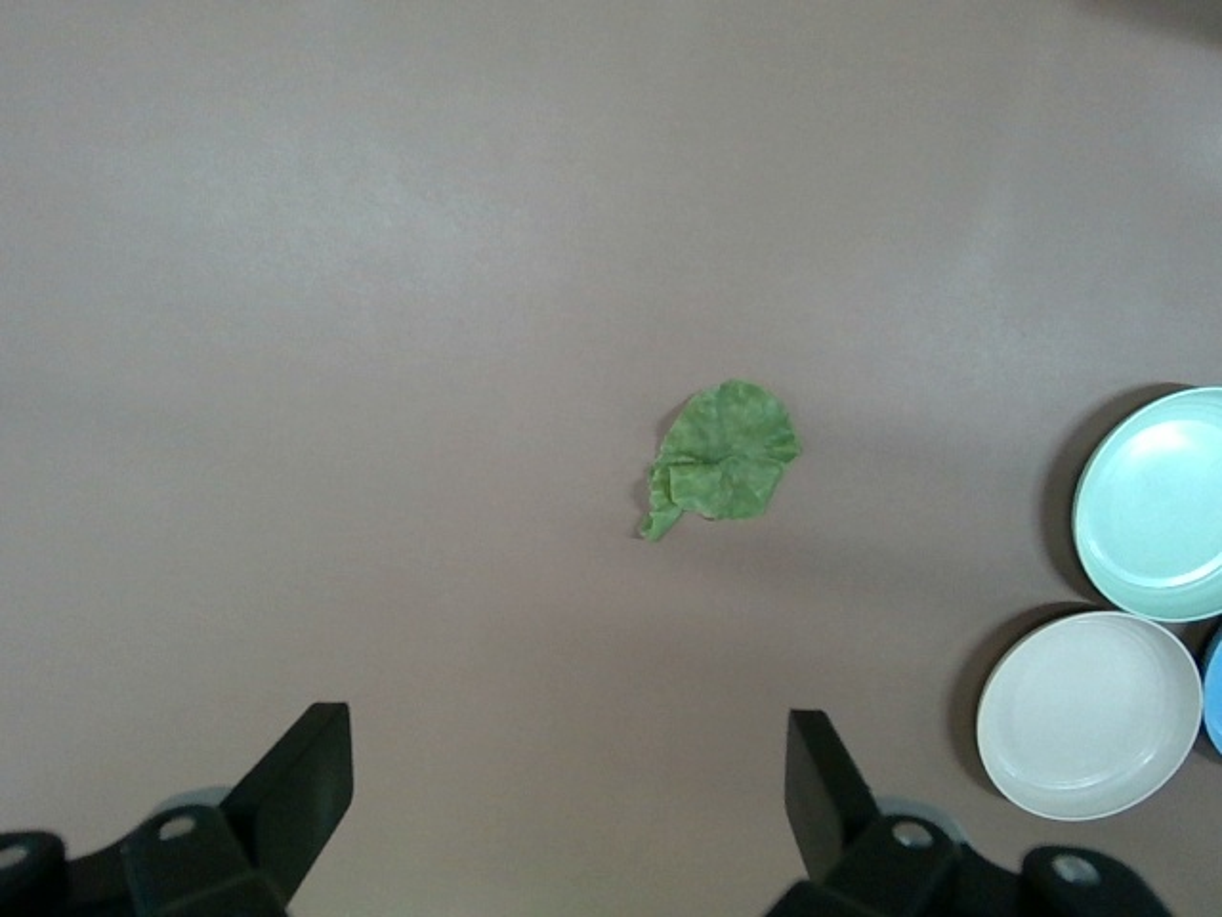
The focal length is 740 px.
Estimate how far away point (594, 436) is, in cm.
59.4
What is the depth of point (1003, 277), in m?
0.581
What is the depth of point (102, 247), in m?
0.551
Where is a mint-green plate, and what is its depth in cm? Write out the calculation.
Location: (1148, 505)
Edges: (1147, 405), (1147, 616)
Size in the image = 616 - 405 = 211 px
True size ≈ 17.9 cm
Depth = focal length * true size / size in the image = 740 * 17.9 / 211 = 62.8 cm
